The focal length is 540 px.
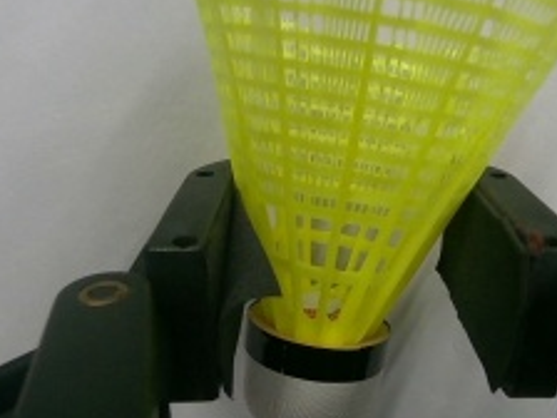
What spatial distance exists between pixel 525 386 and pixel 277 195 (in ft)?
0.158

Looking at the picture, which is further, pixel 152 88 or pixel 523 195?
pixel 152 88

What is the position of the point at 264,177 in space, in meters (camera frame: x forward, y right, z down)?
(0.081, -0.002, -0.004)

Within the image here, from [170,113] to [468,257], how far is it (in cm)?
7.3

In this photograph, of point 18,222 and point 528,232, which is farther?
point 18,222

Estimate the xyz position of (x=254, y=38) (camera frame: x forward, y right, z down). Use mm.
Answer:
(72, -3, -22)

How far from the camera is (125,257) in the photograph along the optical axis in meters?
0.119

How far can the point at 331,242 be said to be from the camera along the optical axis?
0.080 m

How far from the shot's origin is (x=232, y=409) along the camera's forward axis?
0.112 metres

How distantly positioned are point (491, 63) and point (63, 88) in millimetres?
96

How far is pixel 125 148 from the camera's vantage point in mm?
124

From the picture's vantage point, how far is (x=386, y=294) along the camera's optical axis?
84 millimetres

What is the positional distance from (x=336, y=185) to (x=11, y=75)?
0.296 feet

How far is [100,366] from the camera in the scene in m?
0.062

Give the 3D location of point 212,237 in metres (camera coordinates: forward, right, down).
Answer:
(0.081, -0.010, 0.004)

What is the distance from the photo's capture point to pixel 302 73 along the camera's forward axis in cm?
7.1

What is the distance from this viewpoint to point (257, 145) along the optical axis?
0.260 ft

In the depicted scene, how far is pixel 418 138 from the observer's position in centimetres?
7.3

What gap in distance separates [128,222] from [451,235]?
0.069 metres
